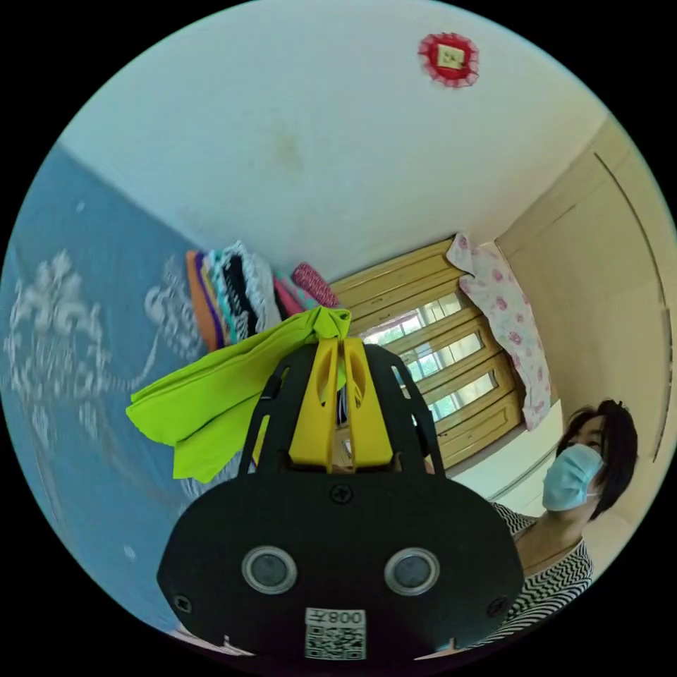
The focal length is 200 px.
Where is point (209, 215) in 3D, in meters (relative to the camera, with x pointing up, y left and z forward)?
(0.649, 0.659, 0.739)

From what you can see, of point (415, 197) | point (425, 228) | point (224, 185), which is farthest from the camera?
point (425, 228)

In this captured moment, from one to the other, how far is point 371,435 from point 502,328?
2374mm

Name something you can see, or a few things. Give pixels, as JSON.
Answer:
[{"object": "blue patterned bedspread", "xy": [63, 338]}, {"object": "folded green short-sleeve", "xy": [211, 392]}]

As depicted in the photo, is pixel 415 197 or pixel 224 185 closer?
pixel 224 185

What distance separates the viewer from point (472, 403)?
1805mm

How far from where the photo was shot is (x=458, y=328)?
1912 millimetres

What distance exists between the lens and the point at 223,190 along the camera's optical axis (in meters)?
0.651

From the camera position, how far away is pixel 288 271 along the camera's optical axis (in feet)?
5.160

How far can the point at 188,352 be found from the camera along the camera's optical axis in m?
0.626

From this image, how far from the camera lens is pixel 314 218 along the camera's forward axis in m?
1.124

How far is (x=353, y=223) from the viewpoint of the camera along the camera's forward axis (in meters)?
1.311

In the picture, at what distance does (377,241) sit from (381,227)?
195 millimetres

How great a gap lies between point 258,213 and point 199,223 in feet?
1.057

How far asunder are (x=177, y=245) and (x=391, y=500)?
1.136 meters

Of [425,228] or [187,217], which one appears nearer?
[187,217]

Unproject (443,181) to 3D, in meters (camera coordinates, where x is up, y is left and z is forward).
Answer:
(1.192, -0.753, 1.037)

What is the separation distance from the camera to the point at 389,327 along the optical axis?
200.2cm
